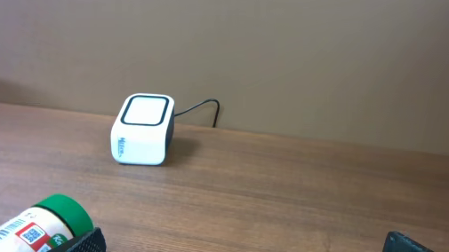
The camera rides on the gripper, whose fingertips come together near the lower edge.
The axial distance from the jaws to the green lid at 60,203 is 16.1 cm.
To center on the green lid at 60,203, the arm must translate left.
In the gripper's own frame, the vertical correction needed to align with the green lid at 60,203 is 10.6 cm down.
